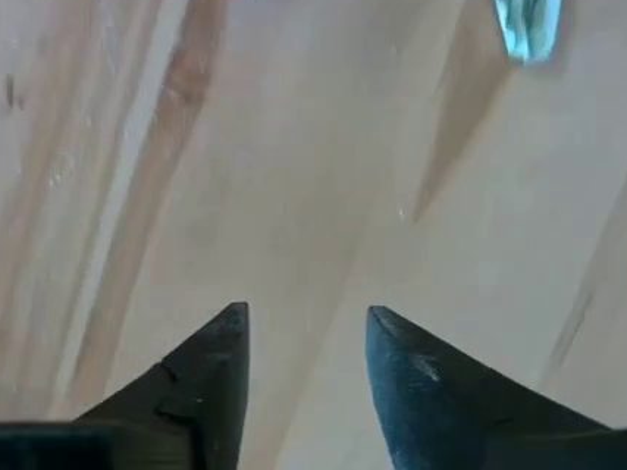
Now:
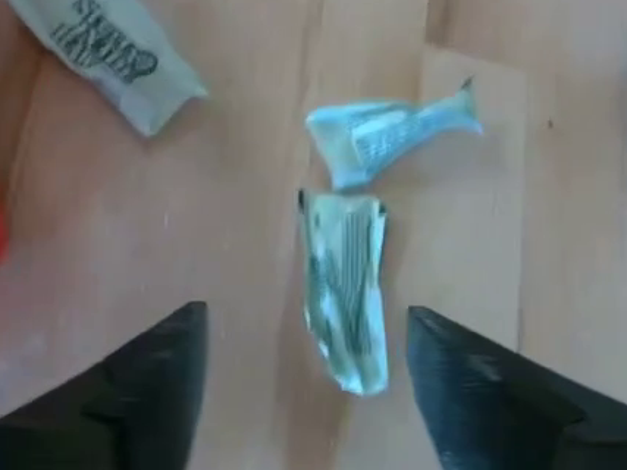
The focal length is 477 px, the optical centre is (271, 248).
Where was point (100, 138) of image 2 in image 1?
out of view
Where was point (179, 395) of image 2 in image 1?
on the gripper
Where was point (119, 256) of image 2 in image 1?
out of view
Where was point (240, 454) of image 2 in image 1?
[412, 110]
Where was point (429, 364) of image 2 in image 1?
on the gripper
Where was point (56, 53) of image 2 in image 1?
out of view
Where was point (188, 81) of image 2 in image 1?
out of view
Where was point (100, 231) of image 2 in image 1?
out of view
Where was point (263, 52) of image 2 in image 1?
out of view
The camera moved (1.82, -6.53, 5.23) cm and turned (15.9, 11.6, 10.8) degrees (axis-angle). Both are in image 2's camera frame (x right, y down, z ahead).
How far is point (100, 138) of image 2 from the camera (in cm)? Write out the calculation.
Match in image 1: out of view, so can't triangulate
Estimated depth ≈ 14.3 cm
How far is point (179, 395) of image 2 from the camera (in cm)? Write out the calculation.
Match in image 1: it moves with the camera, so can't triangulate
Estimated depth ≈ 8.3 cm
